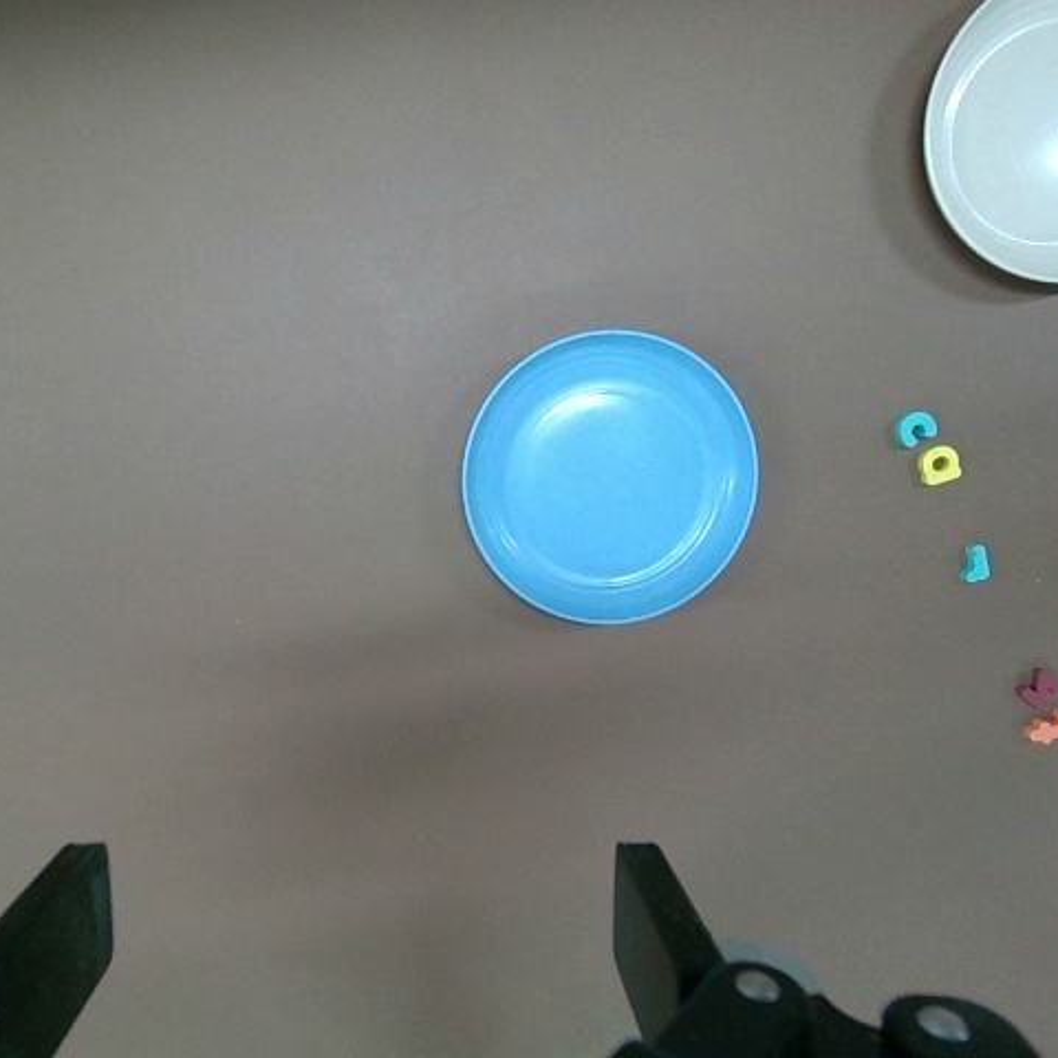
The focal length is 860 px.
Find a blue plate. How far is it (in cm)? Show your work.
Location: (611, 474)
Opposite edges: (463, 477), (757, 477)
Apparent size = 757 − 463 = 294 px
Real size ≈ 19.6 cm
Distance from the camera = focal length × real size / apparent size = 860 × 19.6 / 294 = 57.3 cm
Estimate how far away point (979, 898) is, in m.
0.626
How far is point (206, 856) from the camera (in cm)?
64.3
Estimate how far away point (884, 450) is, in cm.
58.5
